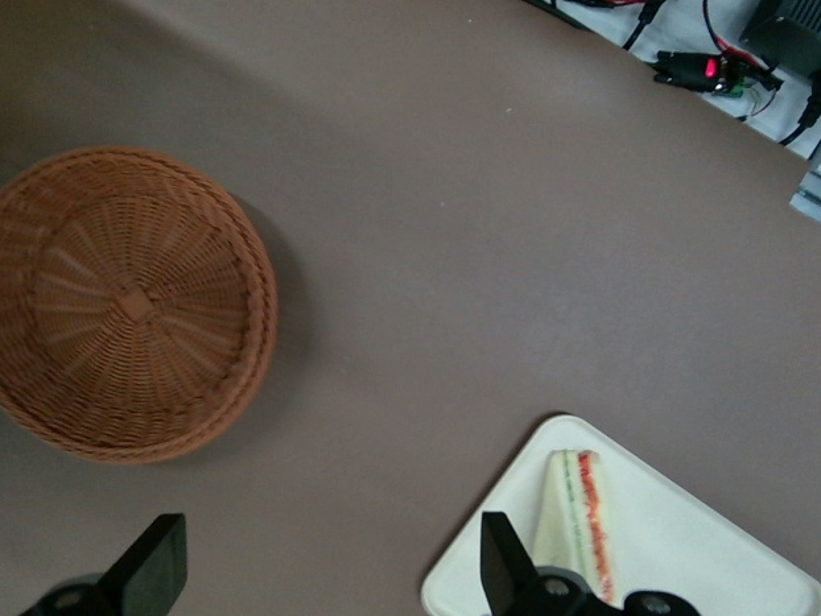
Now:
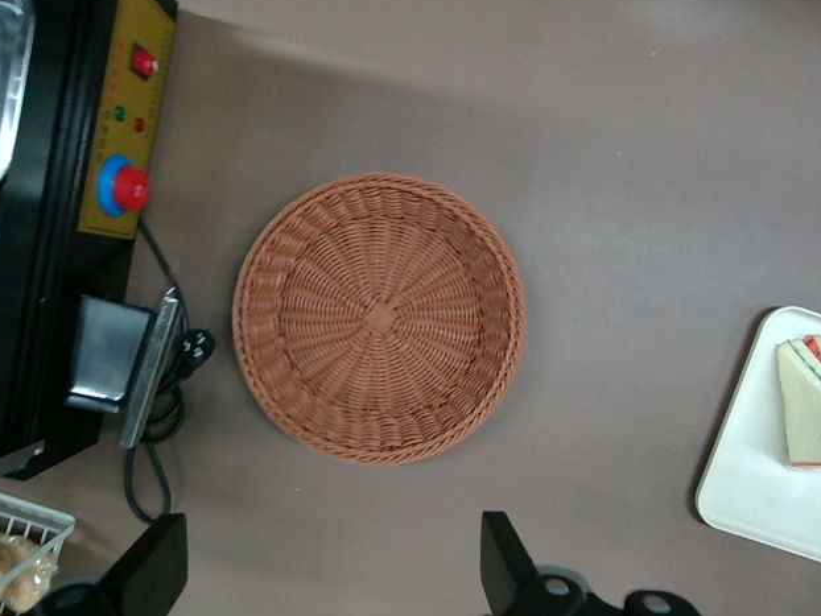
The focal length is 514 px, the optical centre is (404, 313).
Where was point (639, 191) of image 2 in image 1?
[453, 251]
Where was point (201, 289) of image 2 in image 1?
out of view
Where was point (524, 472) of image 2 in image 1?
[256, 505]
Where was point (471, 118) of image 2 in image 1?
[296, 121]
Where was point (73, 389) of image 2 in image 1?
out of view
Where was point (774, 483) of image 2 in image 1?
hidden
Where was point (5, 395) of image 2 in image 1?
out of view
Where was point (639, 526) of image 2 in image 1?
[361, 592]
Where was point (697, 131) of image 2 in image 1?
[532, 205]
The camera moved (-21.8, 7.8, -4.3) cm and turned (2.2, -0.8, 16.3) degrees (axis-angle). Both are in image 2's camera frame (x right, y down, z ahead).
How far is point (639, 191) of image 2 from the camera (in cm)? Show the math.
Same point in image 1: (453, 251)
Lens distortion: small
Corrected for the turn = (453, 251) rotated by (-2.2, 0.8, -16.3) degrees = (443, 258)
Parallax in x = 443 - 639 = -196 px
Pixels from centre = 443 - 404 = 39 px
Depth = (focal length × move right - pixels from centre × move ahead) / parallax = (514 × (-21.8) - 39 × (-4.3)) / (-196) = (-11205.2 - (-167.7)) / (-196) = -11037.5 / (-196) = 56.3 cm
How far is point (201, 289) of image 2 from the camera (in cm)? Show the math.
Same point in image 1: out of view, so can't triangulate
Depth by eye ≈ 55.8 cm
